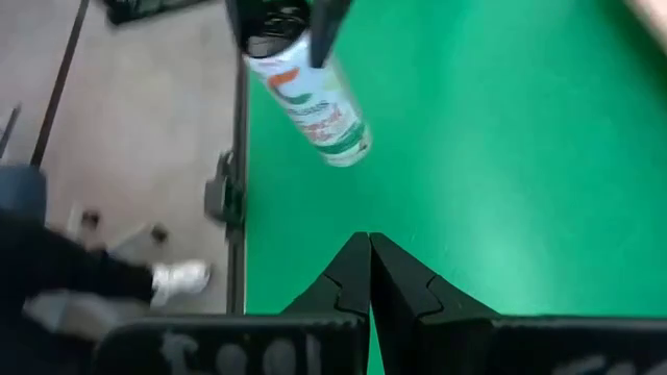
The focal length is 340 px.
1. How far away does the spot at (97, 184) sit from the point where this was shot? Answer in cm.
roughly 133.9 centimetres
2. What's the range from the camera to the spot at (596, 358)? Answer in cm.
roughly 3.5 centimetres
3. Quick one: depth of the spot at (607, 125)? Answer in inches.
roughly 15.1 inches
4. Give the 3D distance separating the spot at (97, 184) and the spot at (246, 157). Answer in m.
roughly 1.211 metres
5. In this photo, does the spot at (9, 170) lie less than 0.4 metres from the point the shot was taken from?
no
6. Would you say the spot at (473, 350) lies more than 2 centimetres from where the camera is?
yes
